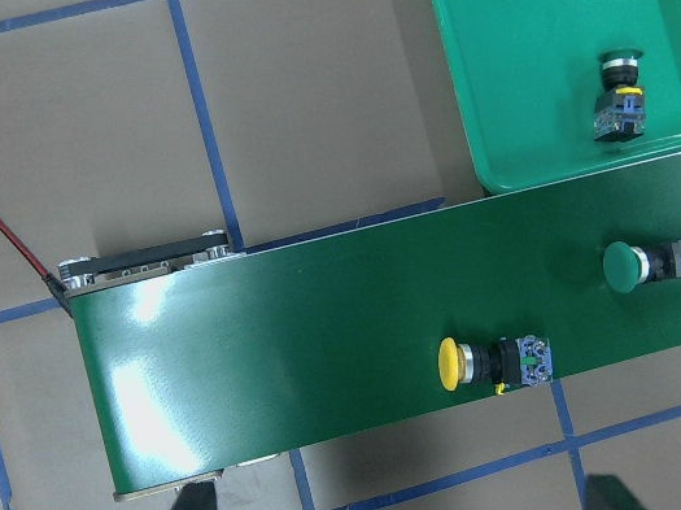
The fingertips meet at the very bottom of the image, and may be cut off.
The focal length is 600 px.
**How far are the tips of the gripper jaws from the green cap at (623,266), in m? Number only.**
0.352

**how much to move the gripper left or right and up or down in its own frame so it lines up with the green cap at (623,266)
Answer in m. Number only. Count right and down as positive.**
[0.190, -0.032]

